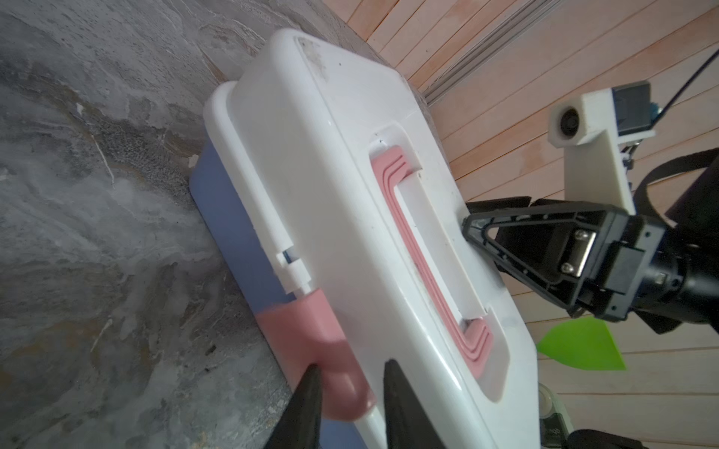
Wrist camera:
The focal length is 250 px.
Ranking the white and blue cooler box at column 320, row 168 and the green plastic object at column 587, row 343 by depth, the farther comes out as the green plastic object.
